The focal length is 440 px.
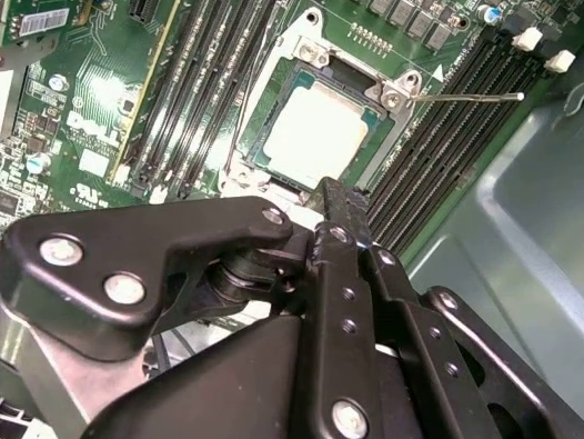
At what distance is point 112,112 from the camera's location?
22.2 cm

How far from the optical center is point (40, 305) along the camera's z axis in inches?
2.53

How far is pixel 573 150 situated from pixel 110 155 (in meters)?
0.226

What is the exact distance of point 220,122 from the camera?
0.223 meters

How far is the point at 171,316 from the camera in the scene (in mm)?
99

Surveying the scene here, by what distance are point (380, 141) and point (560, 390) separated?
0.453ft

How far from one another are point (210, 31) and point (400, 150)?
0.363ft

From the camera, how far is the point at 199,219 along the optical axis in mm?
97

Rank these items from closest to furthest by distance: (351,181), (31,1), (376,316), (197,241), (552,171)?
(197,241), (376,316), (31,1), (552,171), (351,181)

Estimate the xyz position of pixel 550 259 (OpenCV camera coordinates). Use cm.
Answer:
(10.6, 1.6, 17.6)

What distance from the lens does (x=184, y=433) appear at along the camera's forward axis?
56mm

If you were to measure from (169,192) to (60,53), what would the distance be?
81 mm

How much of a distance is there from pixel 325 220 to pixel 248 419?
8.2cm

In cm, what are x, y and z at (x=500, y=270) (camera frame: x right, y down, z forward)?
(9.6, 2.4, 19.8)

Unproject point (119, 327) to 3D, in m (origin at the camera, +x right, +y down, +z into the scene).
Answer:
(-0.025, 0.016, 0.064)

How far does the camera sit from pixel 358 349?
7.7cm

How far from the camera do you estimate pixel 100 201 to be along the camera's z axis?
9.69 inches

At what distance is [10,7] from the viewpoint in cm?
13.6

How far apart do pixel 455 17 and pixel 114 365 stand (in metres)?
0.204

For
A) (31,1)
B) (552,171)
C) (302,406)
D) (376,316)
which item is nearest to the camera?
(302,406)

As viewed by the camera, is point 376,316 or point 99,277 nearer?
point 99,277

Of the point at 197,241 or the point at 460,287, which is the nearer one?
the point at 197,241

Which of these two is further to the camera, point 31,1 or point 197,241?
point 31,1
